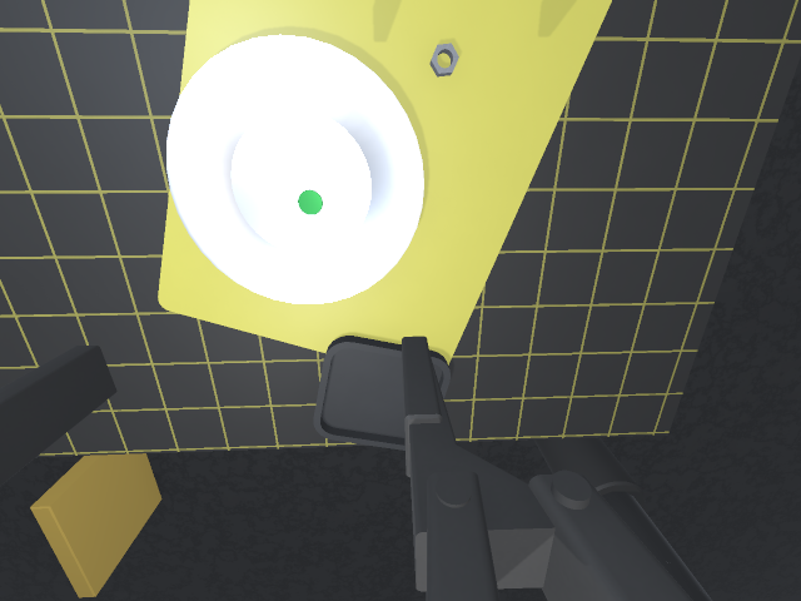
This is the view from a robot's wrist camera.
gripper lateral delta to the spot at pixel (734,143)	right 345 millimeters
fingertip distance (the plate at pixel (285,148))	255 millimeters
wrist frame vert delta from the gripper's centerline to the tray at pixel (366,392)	down 186 millimeters
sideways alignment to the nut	right 83 millimeters
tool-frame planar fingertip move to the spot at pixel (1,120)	left 283 millimeters / up 84 millimeters
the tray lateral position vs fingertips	right 3 millimeters
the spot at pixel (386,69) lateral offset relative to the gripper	right 30 millimeters
